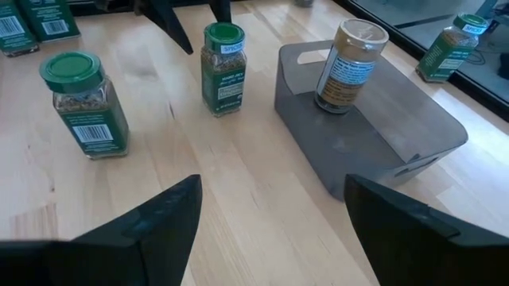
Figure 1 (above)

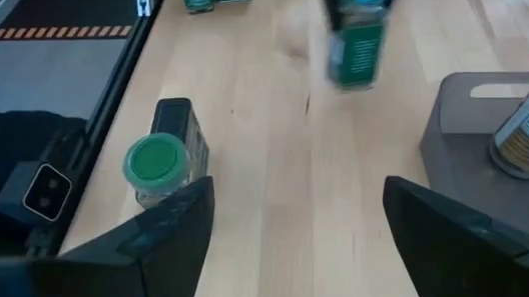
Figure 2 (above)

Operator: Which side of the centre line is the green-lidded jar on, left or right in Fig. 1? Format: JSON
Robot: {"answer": "left"}
